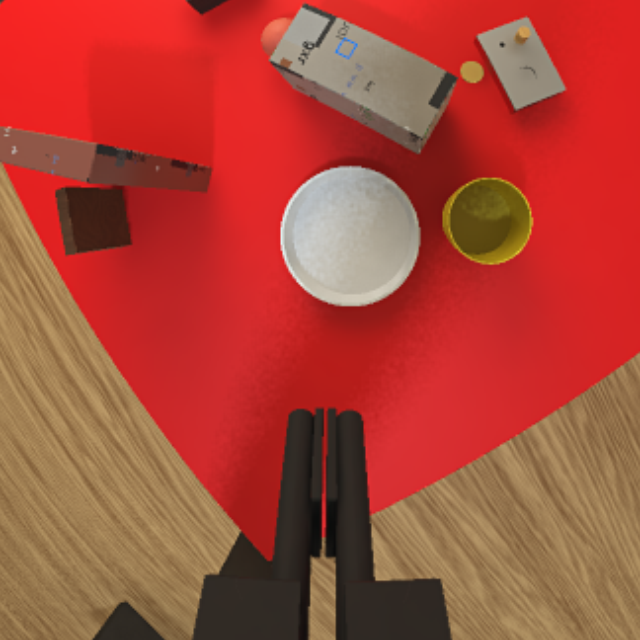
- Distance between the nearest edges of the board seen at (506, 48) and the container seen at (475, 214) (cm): 7.0
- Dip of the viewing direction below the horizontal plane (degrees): 74
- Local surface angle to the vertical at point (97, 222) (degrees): 0
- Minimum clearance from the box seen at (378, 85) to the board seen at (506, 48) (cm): 4.8
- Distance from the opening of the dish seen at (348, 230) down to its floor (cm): 1.7
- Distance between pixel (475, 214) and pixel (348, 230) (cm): 11.1
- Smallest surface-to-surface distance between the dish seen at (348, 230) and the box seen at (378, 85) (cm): 3.2
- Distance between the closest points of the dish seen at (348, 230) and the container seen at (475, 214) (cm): 2.0
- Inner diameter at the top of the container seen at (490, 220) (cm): 6.2
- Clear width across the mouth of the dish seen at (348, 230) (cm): 11.4
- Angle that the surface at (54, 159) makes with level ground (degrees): 0
